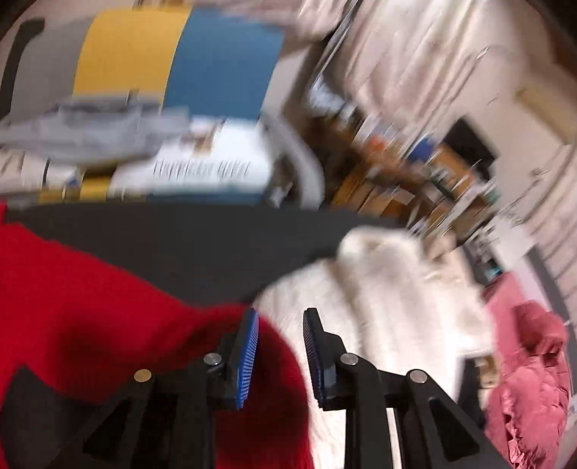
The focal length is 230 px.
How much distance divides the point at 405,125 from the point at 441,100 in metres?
0.39

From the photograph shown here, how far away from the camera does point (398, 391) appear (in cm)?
5.9

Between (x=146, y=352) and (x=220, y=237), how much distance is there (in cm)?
18.9

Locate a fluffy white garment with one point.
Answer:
[380,290]

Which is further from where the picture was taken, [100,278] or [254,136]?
[254,136]

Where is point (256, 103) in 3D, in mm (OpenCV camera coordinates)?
(-118, -516, 812)

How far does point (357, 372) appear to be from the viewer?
0.212 ft

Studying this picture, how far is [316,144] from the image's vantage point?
1268mm

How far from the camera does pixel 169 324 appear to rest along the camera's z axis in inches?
6.79

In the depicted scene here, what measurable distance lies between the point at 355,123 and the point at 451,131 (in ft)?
3.66

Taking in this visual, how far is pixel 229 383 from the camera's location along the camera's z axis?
0.205 ft

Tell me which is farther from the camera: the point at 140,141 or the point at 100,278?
the point at 140,141

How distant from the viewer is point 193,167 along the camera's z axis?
1.866 ft

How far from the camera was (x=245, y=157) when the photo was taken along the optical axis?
0.67 m

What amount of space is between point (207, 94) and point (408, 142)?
1126 mm

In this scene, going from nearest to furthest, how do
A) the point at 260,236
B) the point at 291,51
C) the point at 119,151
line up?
1. the point at 260,236
2. the point at 119,151
3. the point at 291,51

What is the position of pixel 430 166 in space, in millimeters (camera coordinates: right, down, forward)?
(1014, -505, 1407)

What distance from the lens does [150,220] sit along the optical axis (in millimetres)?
281
